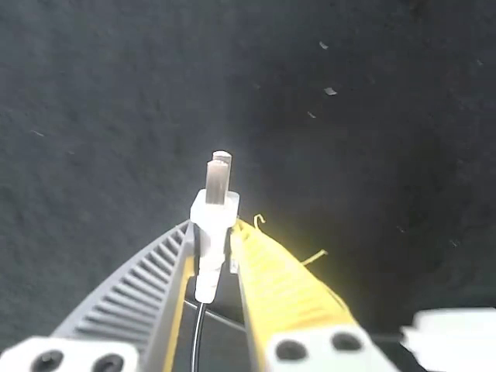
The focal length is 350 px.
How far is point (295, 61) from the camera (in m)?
0.151
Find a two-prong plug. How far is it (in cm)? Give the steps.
Location: (215, 210)
Edges: (190, 221), (227, 231)
Size in pixels = √((227 − 190)² + (231 − 221)²) = 38 px
Physical size ≈ 1.3 cm
Distance from the camera = focal length × physical size ÷ size in pixels = 350 × 1.3 ÷ 38 = 12.0 cm
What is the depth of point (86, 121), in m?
0.155
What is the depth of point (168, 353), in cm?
8.7
